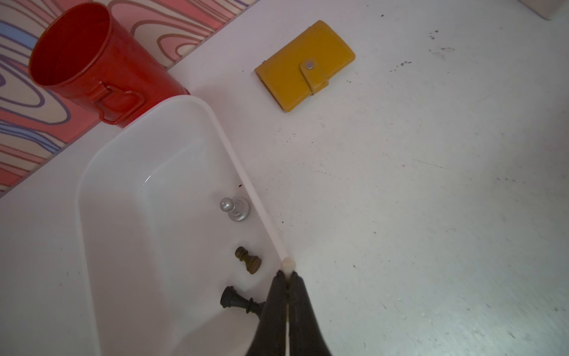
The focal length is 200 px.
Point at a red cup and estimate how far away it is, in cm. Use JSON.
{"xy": [86, 46], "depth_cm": 21.9}
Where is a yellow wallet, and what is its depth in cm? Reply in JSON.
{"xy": [295, 73], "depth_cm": 24.4}
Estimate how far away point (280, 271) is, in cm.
9.6
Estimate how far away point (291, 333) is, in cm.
6.3
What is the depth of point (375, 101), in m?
0.229
